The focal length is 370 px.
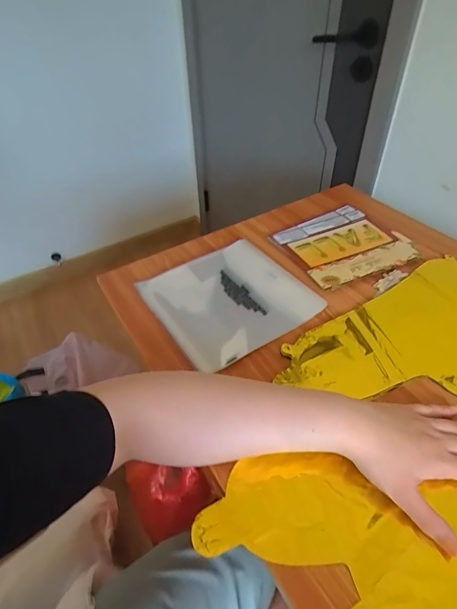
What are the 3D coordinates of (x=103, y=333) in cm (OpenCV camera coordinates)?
(-58.1, 13.4, 171.6)

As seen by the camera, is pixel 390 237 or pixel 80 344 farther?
pixel 80 344

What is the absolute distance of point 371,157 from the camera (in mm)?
909

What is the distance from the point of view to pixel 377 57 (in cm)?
80.8

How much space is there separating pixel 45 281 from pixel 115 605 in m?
1.45

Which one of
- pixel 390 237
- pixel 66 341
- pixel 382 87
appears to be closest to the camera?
pixel 390 237

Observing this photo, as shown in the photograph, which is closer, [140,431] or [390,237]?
[140,431]

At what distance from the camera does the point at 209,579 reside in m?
0.47

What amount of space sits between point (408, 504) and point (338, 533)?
67mm

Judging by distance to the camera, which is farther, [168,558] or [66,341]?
[66,341]

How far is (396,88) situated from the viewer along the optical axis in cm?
78.4

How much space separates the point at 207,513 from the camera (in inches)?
13.59

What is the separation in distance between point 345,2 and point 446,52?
0.24 m

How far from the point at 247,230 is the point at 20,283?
1393 mm

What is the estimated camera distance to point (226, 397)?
0.36 meters

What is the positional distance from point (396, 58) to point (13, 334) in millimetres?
1742

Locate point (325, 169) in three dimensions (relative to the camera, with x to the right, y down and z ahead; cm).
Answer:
(27.9, -38.8, 106.2)

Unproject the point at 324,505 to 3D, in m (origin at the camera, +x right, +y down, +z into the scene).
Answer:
(0.090, 0.188, 0.344)

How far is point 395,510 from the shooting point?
0.34 metres

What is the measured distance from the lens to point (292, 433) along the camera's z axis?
34.8cm

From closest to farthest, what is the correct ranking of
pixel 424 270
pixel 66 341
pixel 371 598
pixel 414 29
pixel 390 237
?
1. pixel 371 598
2. pixel 424 270
3. pixel 390 237
4. pixel 414 29
5. pixel 66 341

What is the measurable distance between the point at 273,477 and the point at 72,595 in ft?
1.13

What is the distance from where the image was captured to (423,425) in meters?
0.37
